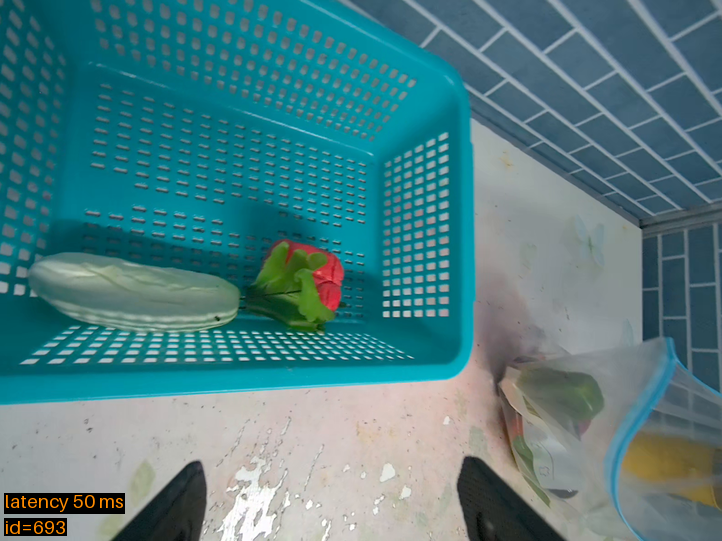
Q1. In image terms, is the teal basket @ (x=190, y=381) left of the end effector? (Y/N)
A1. Y

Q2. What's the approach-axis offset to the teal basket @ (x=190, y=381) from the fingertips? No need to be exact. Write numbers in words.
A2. seventy millimetres

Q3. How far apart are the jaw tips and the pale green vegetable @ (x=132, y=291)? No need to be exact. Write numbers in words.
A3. one hundred eighty-four millimetres

